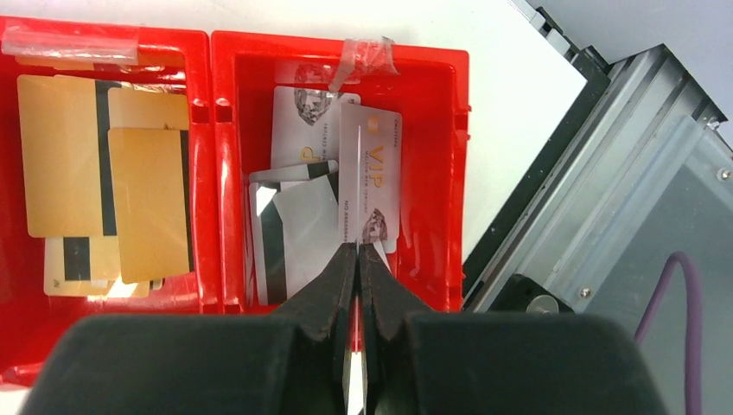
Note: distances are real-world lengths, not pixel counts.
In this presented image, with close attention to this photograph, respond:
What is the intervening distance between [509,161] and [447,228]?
0.119m

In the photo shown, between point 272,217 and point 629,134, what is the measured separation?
28.8 cm

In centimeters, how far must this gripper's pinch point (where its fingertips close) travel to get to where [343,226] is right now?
8.9

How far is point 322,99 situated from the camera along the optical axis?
9.19 inches

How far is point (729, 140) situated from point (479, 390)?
0.429m

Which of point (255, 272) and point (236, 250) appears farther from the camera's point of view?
point (255, 272)

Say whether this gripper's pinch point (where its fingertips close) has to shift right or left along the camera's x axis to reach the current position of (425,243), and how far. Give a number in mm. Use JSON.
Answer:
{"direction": "right", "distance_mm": 39}

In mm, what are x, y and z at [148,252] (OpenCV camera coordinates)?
(-122, 26, 212)

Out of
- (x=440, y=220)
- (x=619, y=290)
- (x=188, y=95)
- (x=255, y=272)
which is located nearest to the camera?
(x=188, y=95)

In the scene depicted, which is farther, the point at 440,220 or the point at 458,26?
the point at 458,26

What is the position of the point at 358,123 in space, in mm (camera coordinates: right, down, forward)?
(-3, -52, 235)

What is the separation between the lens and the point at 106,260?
21.2 cm

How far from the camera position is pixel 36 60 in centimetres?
15.4

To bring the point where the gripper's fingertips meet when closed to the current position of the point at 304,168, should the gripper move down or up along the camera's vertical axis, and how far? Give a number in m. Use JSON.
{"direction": "up", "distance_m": 0.042}

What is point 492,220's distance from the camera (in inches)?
11.19

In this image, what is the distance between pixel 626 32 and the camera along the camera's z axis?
290 millimetres

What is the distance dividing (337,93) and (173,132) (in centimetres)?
9.9

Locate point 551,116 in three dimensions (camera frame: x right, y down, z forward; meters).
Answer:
(0.144, -0.069, 0.284)

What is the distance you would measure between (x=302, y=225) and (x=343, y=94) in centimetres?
8.6

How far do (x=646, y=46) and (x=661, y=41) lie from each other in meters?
0.011

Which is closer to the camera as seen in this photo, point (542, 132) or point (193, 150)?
point (193, 150)

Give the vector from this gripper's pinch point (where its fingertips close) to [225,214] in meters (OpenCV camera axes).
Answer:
(-0.058, -0.015, 0.017)

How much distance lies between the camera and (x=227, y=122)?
16.1cm

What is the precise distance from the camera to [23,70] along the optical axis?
18.7cm

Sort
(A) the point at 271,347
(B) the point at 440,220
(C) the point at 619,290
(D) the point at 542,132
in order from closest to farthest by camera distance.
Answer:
(A) the point at 271,347 < (B) the point at 440,220 < (D) the point at 542,132 < (C) the point at 619,290

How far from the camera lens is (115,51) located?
0.147 m

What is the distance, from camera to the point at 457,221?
0.194 metres
